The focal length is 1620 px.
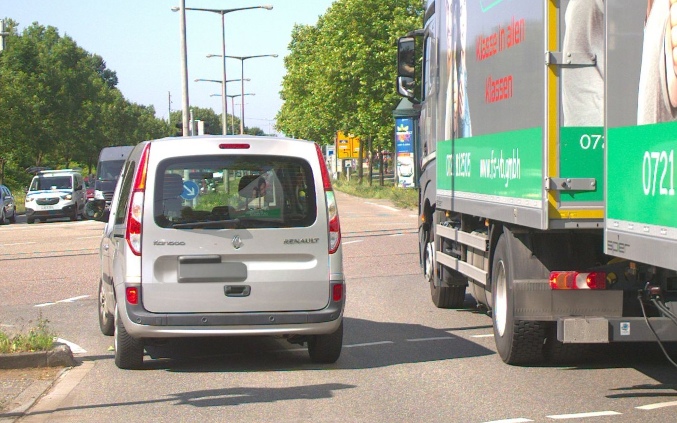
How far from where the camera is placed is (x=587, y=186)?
1013cm

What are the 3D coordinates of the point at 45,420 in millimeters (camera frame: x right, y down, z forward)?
(-1809, 1287, 9968)

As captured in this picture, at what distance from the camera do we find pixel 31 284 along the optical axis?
21965 mm

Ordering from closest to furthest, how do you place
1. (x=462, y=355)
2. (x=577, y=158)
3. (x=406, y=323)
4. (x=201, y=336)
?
(x=577, y=158)
(x=201, y=336)
(x=462, y=355)
(x=406, y=323)

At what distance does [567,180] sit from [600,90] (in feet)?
2.17

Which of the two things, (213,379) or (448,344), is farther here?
(448,344)

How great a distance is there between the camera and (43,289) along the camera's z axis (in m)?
21.1

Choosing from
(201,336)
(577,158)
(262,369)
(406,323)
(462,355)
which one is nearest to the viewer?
(577,158)

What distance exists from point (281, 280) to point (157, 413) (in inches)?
73.4

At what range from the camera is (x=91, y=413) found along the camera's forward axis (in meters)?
10.2

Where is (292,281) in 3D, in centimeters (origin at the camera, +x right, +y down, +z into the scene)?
(-33, 50, 1172)

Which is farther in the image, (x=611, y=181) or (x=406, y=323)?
(x=406, y=323)

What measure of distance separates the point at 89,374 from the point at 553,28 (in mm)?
4520

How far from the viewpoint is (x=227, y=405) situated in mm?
10404

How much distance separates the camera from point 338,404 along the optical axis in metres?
10.6

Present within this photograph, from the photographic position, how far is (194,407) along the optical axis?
10613mm

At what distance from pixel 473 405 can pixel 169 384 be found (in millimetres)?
2379

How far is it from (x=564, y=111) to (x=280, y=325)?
285 centimetres

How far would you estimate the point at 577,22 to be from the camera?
1004 cm

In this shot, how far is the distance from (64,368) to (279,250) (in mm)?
2047

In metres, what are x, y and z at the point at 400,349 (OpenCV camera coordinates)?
(0.52, 1.16, 13.66)

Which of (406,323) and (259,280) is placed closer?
(259,280)

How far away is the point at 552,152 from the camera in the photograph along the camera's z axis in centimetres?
1013
